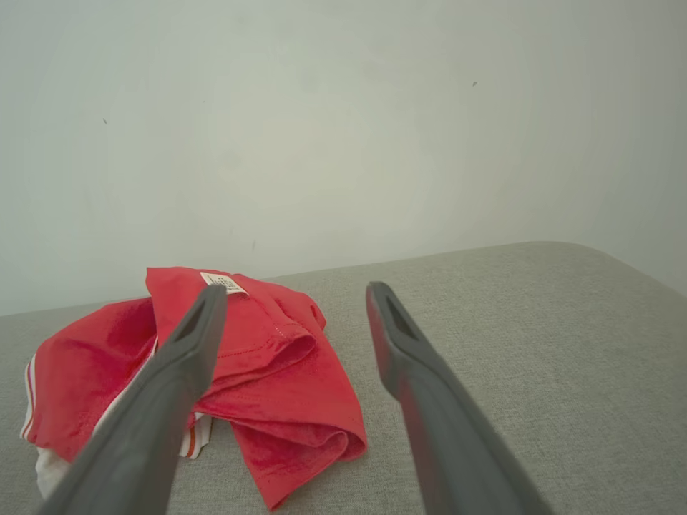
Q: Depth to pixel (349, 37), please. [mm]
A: Close to 534 mm.
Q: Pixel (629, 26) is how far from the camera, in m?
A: Depth: 0.550 m.
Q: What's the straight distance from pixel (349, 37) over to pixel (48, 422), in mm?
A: My estimate is 578 mm.
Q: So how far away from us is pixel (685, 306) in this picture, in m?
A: Around 0.330 m.
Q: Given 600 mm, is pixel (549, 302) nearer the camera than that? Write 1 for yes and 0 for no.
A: 1
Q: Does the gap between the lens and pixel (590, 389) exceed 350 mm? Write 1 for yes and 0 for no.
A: 0
